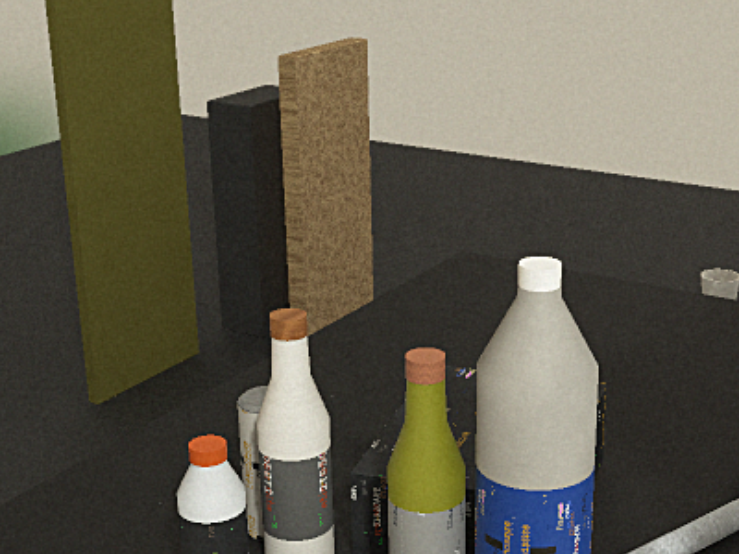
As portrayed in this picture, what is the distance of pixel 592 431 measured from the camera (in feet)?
3.039

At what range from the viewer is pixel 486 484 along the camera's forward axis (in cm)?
94.0

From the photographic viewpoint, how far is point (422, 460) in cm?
96.5

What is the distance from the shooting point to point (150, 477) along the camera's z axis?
4.207 ft

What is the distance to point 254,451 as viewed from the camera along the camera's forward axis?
1126mm

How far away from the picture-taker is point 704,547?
1120 mm

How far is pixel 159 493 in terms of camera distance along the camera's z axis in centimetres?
125.0

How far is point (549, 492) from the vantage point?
91.9cm

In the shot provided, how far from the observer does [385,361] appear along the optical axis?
154.3 centimetres
